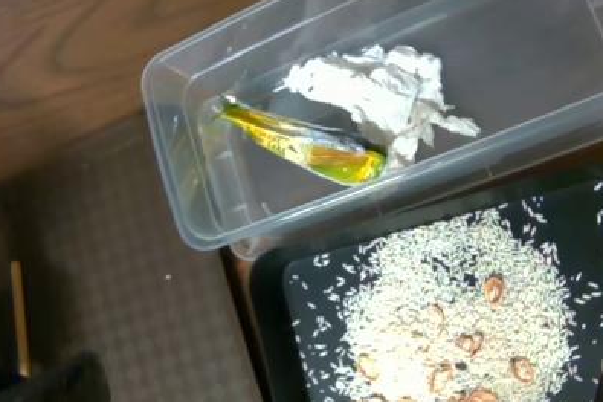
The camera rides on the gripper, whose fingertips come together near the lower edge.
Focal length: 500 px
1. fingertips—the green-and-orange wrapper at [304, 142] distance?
29 centimeters.
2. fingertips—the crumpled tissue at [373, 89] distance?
28 centimeters.
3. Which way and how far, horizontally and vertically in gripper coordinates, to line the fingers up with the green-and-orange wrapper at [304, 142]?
Left by 3 centimeters, down by 3 centimeters.
